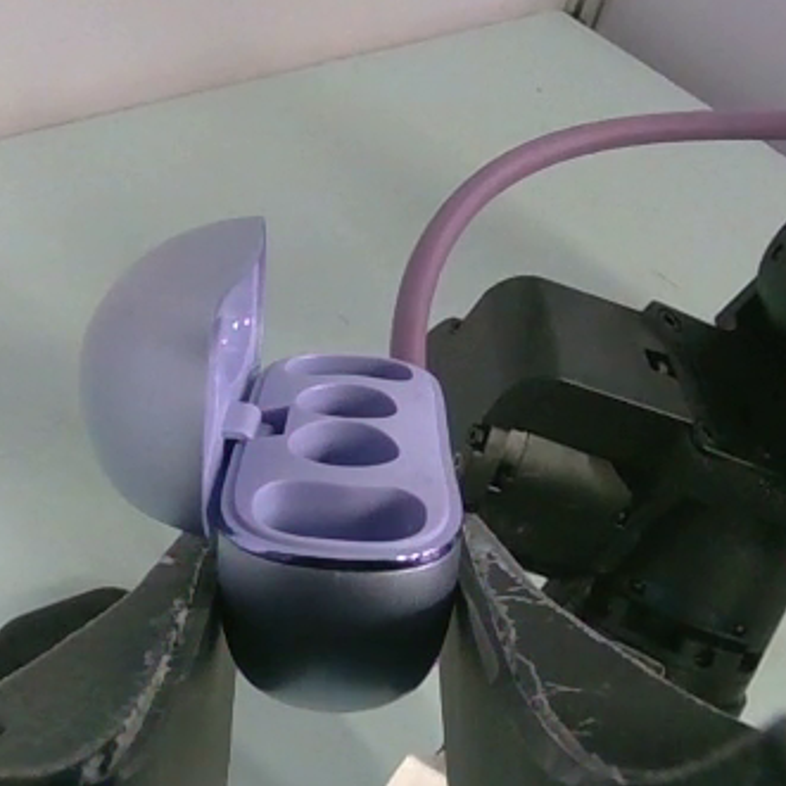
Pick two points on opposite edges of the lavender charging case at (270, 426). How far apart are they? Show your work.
Physical size ≈ 5.6 cm
Edge pixels: (152, 253), (431, 663)
Size in pixels = √((431 − 152)² + (663 − 253)²) = 496 px
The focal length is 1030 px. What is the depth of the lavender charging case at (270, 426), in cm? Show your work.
Distance from the camera = focal length × physical size / size in pixels = 1030 × 5.6 / 496 = 11.6 cm
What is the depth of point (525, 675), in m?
0.089
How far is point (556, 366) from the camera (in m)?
0.219
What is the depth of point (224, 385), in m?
0.113
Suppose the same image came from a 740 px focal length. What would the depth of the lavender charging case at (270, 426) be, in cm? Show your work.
Distance from the camera = focal length × physical size / size in pixels = 740 × 5.6 / 496 = 8.4 cm
